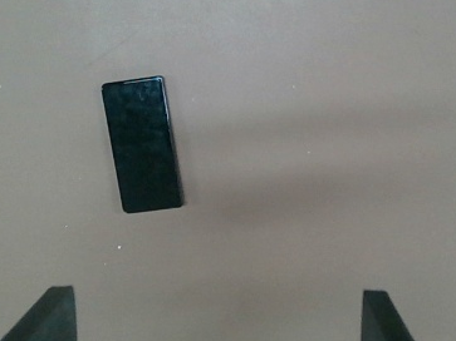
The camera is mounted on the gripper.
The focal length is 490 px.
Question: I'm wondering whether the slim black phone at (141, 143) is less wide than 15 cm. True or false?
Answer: true

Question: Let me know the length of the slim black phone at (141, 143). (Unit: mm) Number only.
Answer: 156

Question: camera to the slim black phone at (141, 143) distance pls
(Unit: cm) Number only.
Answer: 56.6

